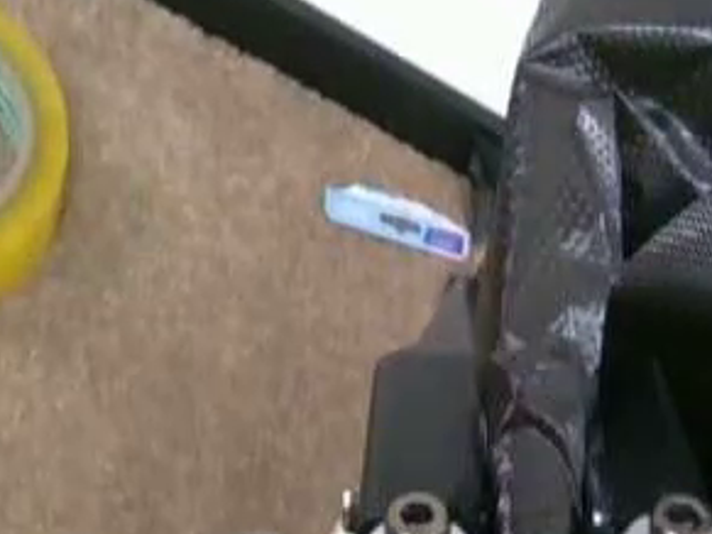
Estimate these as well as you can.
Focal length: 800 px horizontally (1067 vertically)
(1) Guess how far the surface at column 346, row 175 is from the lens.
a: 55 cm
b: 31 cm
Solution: a: 55 cm
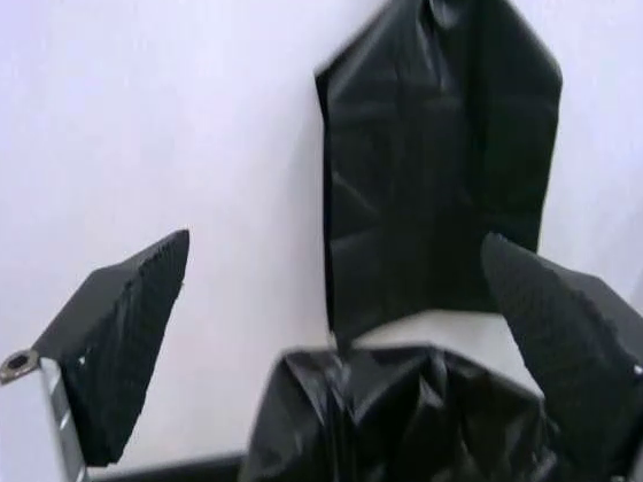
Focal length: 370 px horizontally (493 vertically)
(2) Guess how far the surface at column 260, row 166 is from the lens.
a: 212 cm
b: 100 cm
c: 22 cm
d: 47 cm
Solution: d: 47 cm
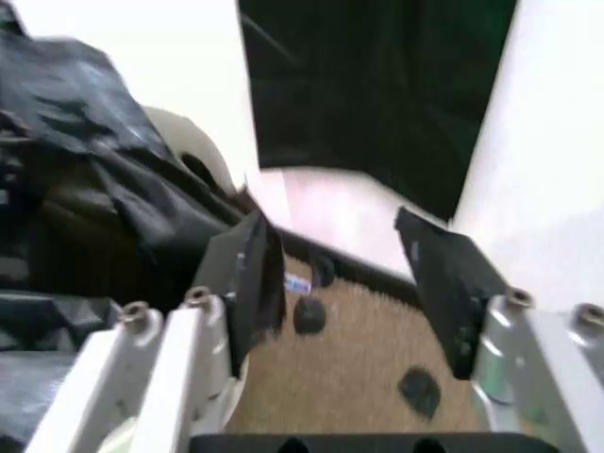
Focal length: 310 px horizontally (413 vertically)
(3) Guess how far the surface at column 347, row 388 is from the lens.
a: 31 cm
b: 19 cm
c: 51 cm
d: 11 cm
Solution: c: 51 cm
